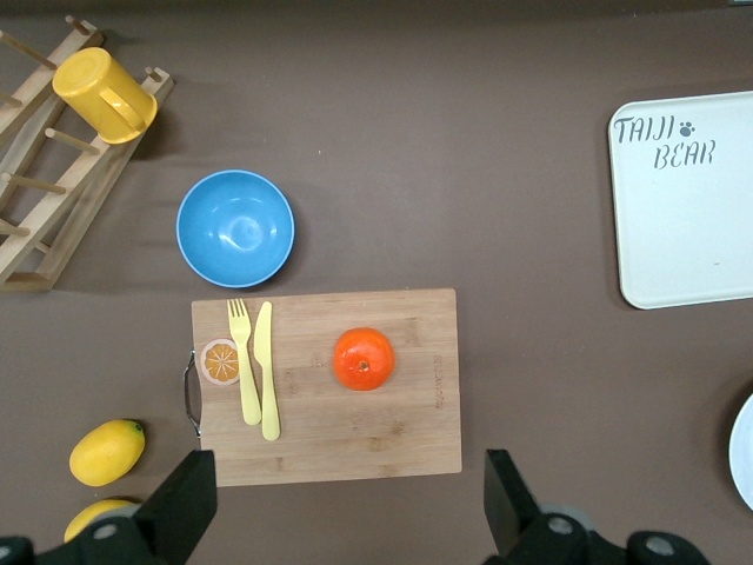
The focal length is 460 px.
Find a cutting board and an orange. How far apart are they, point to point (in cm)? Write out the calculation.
Cutting board: at (393, 430), depth ~ 57.7 cm
Orange: at (365, 353), depth ~ 52.3 cm
Difference across the image ~ 11.0 cm
Depth difference = 57.7 - 52.3 = 5.4 cm
Straight-line distance = sqrt(difference across the image**2 + depth difference**2) = sqrt(11.0**2 + 5.4**2) = 12.3 cm
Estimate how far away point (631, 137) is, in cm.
58.6
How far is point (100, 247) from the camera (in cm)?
57.3
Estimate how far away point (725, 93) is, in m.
0.59
